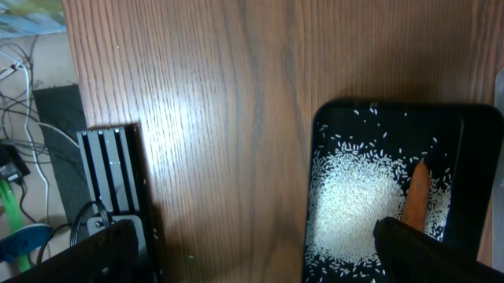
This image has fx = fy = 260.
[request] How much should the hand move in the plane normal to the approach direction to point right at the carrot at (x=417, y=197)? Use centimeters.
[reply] right 18.6 cm; down 11.1 cm
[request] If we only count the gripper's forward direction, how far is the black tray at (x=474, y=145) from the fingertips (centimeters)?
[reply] 17.6 cm
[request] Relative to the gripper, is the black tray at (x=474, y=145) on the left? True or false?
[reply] false
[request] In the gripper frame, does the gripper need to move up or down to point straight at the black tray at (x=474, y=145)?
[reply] down
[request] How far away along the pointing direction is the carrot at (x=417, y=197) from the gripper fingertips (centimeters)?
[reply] 16.0 cm
